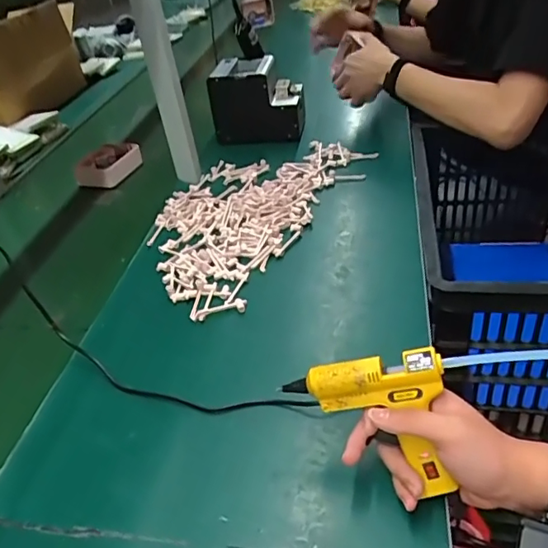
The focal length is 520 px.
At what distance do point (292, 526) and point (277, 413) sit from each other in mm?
124

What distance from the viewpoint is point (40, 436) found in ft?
1.80

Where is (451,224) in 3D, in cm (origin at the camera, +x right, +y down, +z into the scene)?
(35.5, -10.0, 103.3)

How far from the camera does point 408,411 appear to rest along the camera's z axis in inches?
16.88

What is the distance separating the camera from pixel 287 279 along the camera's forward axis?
2.393ft

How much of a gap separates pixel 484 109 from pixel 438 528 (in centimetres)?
67.7

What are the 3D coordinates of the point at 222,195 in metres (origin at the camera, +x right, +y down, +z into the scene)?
(-0.093, -0.142, 0.933)

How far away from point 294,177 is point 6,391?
1.897ft

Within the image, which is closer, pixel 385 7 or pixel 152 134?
pixel 152 134

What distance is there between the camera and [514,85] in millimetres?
838

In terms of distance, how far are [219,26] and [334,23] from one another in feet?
5.33

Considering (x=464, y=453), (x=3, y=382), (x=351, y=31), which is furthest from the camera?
(x=351, y=31)

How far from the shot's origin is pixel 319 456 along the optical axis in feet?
1.68

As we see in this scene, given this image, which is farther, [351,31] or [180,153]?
[351,31]

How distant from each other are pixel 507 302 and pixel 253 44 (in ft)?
2.58

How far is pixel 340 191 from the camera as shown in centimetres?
91.9

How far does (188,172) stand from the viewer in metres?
0.97

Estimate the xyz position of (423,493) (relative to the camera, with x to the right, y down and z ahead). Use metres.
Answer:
(0.128, 0.188, 0.444)

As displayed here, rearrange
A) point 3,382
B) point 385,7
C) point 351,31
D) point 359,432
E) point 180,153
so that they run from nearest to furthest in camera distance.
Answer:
point 359,432, point 3,382, point 180,153, point 351,31, point 385,7

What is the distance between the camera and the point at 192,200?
0.92 metres

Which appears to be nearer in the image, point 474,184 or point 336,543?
point 336,543

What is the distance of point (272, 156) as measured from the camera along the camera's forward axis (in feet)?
3.68

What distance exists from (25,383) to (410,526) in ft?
1.70
